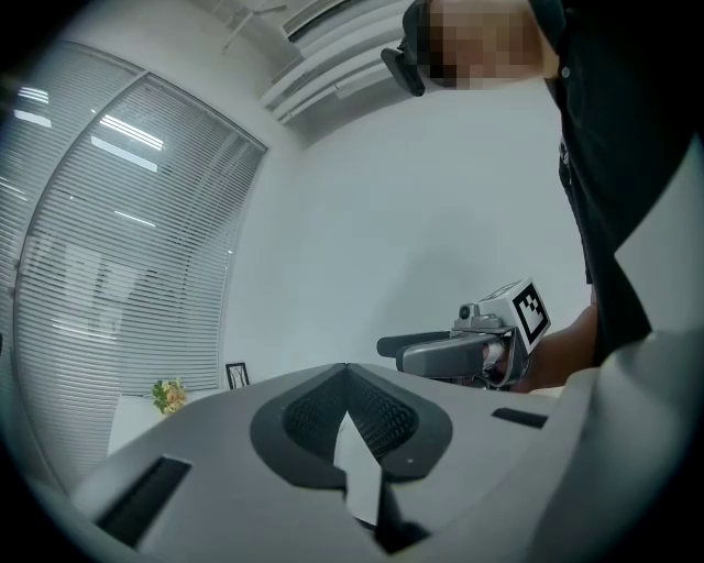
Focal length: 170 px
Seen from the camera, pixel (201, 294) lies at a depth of 28 inches.
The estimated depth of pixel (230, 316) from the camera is 33 inches.
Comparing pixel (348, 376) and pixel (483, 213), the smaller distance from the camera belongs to pixel (348, 376).
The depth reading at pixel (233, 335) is 33 inches.
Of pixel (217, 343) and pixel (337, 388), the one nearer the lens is pixel (337, 388).
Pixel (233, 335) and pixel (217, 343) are 4 inches apart.
